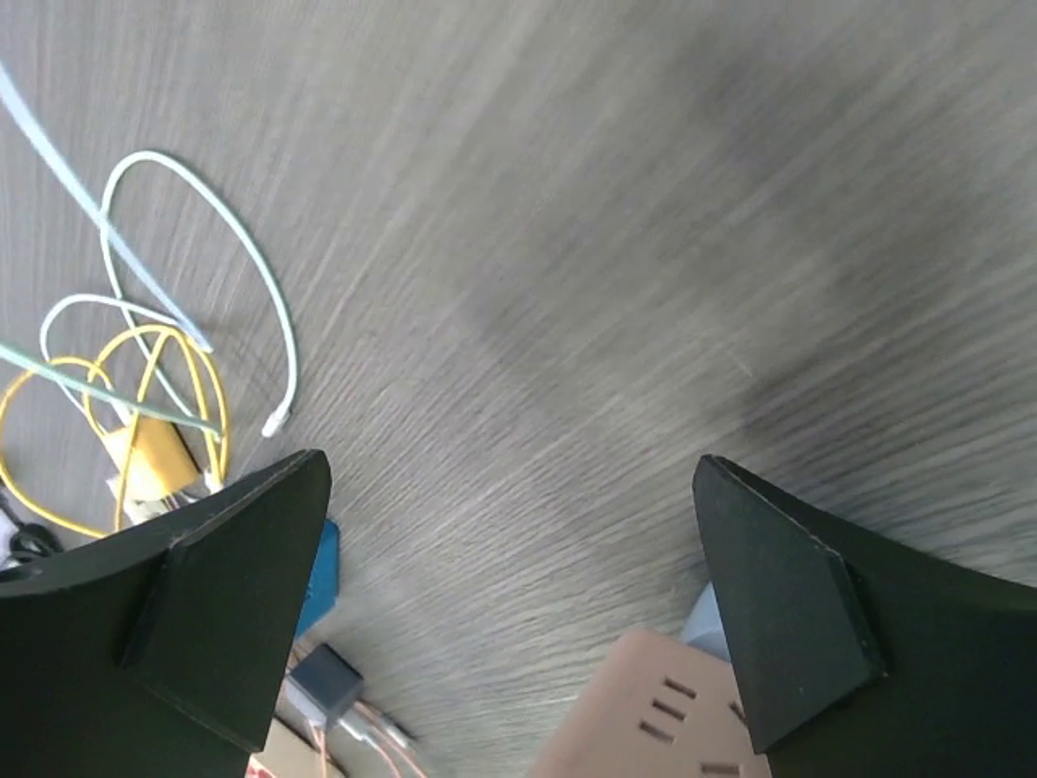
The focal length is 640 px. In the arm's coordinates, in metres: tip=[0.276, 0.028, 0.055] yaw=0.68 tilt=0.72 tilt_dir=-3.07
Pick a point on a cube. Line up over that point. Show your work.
Cube: pixel (648, 722)
Where the gripper would land: (597, 396)
Gap right in the picture ≈ 0.047 m
Gap up in the picture ≈ -0.042 m
Picture right, in the arm's axes = (cos(yaw), sin(yaw)) = (cos(0.68), sin(0.68)) = (0.778, 0.629)
Picture up, in the arm's axes = (-sin(yaw), cos(yaw)) = (-0.629, 0.778)
Move = gap right * picture right + gap up * picture up = 0.047 * (0.778, 0.629) + (-0.042) * (-0.629, 0.778) = (0.063, -0.003) m
Goal = tip + move = (0.276, 0.028) + (0.063, -0.003) = (0.339, 0.025) m
Length of the move = sqrt(0.063^2 + (-0.003)^2) = 0.063 m
Lined up before the move (within 0.02 m)? 0.063 >= 0.02, so no
